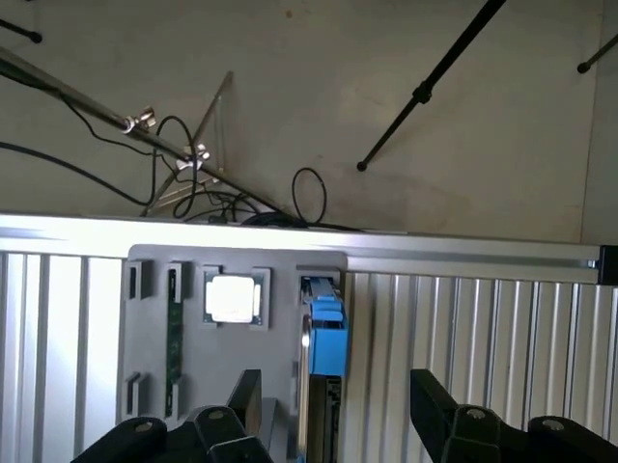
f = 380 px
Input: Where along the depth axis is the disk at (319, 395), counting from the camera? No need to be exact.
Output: 22 cm, roughly.
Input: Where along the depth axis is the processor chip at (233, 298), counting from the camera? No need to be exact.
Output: 35 cm, roughly.
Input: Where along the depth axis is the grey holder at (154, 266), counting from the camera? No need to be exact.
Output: 36 cm, roughly.
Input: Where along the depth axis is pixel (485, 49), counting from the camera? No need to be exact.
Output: 121 cm, roughly.
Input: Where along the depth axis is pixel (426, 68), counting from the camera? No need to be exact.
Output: 121 cm, roughly.
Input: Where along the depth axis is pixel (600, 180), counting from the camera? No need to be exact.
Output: 116 cm, roughly.
